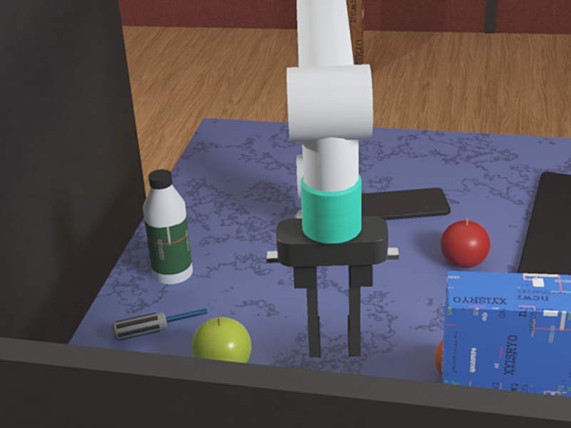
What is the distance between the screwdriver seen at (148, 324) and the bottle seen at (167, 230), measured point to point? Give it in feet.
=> 0.4ft
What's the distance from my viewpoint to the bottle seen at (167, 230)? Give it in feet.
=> 4.2ft
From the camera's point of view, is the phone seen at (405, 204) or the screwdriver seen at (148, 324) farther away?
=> the phone
